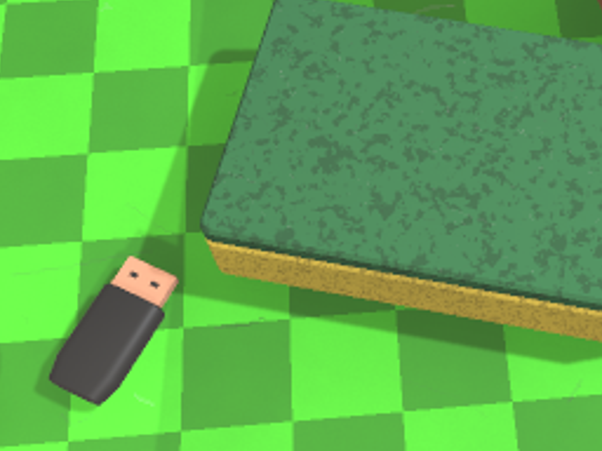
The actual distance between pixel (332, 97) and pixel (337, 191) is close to 1.1 inches.
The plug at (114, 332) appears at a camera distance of 11.1 inches.
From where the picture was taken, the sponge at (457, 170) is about 10.6 inches away.
